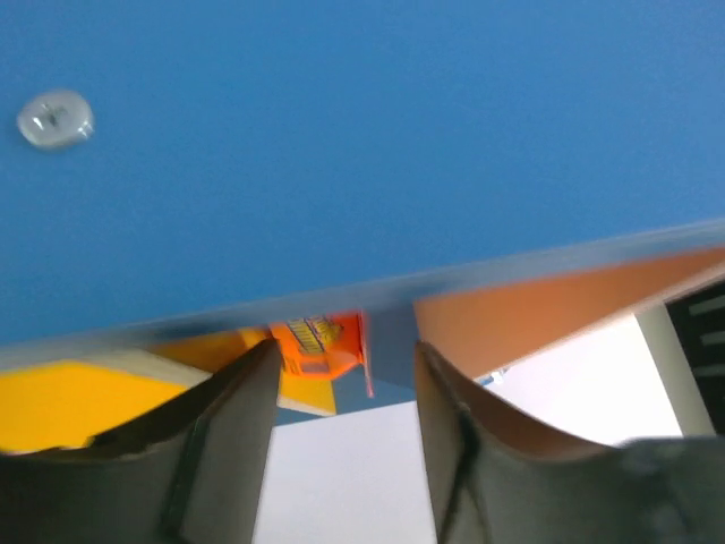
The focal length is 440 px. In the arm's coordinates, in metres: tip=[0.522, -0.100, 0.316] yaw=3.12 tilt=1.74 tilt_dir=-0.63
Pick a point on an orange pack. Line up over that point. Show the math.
Orange pack: at (323, 346)
Spot straight below the gripper: (345, 348)
Offset right in the picture ≈ -0.002 m
Offset up in the picture ≈ 0.056 m
Picture right, in the arm's axes = (cos(yaw), sin(yaw)) = (cos(3.12), sin(3.12)) = (-1.000, 0.022)
Picture up, in the arm's axes = (-sin(yaw), cos(yaw)) = (-0.022, -1.000)
Move = offset right · picture right + offset up · picture up = -0.002 · (-1.000, 0.022) + 0.056 · (-0.022, -1.000) = (0.001, -0.056) m
New position = tip + move = (0.522, -0.100) + (0.001, -0.056) = (0.523, -0.156) m
Length of the move = √(0.001² + (-0.056)²) = 0.056 m
Lined up before moving (within 0.02 m)? 0.056 ≥ 0.02, so no
